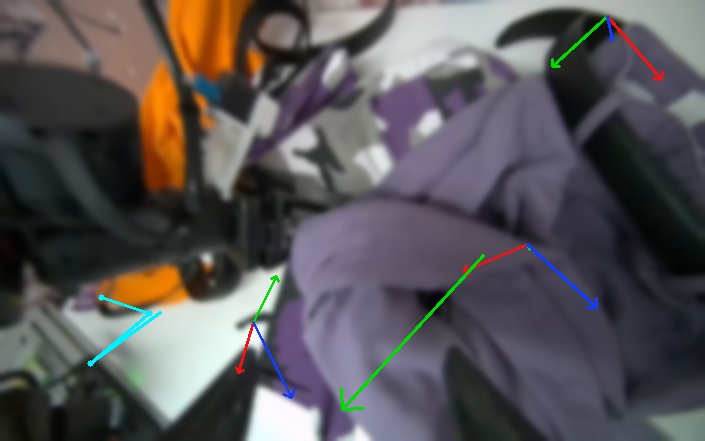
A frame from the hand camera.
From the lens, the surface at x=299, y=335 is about 0.314 meters away.
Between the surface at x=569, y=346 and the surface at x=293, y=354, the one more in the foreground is the surface at x=569, y=346.
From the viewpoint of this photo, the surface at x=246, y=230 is 0.201 meters away.
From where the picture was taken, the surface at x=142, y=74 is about 0.546 meters away.
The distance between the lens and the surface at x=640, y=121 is 0.213 meters.
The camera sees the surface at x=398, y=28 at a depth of 0.441 meters.
